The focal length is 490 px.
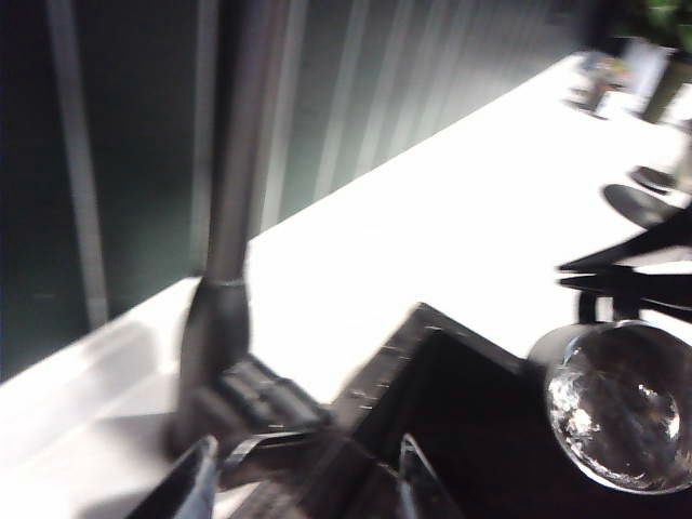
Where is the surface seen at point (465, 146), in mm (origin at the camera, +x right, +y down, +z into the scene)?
(183, -190, 815)

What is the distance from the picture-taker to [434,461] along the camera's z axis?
511 millimetres

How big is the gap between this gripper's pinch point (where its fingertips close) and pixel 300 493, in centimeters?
23.1

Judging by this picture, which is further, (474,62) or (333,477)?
(474,62)

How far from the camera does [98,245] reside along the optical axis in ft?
0.853

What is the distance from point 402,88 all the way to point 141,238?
323mm

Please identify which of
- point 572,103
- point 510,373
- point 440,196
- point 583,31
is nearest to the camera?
point 510,373

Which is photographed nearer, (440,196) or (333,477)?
(333,477)

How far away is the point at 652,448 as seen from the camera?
245mm

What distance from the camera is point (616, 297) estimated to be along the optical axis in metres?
0.276

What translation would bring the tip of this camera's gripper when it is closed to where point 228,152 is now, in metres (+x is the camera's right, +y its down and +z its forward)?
(-0.039, -0.079, 0.091)

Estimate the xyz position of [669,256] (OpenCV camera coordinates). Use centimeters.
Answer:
(17.5, -0.2, 27.4)

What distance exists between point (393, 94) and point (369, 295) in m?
0.202

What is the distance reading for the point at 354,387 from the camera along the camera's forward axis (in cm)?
37.2

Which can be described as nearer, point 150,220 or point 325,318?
point 150,220

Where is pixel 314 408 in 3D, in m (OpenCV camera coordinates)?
(-0.021, 0.074, 0.247)

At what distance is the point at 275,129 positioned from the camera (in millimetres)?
346

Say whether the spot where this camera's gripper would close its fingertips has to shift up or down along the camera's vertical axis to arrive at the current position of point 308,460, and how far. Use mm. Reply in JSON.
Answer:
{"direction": "down", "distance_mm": 61}

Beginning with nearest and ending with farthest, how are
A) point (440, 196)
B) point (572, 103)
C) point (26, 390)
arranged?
point (26, 390)
point (440, 196)
point (572, 103)

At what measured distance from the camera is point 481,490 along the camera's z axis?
49.5cm

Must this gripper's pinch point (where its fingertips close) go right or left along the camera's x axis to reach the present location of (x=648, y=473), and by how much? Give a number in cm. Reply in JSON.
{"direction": "right", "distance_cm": 15.1}

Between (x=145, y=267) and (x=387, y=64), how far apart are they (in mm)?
282

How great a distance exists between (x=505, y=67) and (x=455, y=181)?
264 millimetres

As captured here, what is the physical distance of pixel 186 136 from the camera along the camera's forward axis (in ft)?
0.905

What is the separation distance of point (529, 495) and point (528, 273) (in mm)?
234

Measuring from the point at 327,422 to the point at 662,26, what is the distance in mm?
1601

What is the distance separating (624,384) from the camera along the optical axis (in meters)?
0.261
